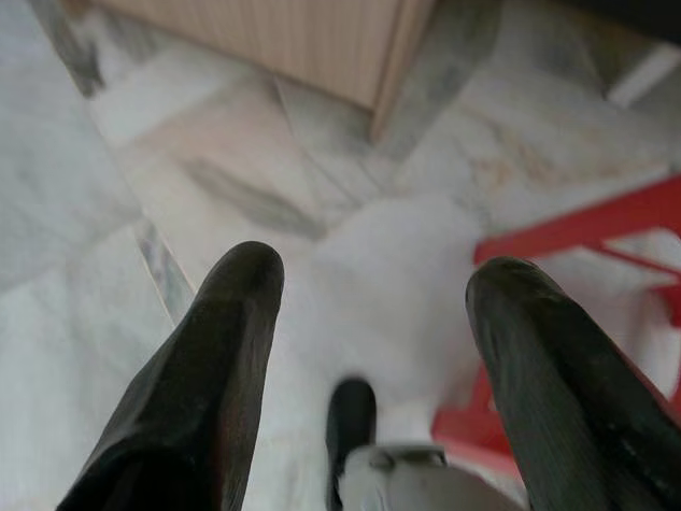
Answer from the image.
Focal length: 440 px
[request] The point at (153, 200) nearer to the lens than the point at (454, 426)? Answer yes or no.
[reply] No.
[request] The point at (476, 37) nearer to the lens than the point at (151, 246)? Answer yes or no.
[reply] No.
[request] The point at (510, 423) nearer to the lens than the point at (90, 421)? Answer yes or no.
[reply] Yes.
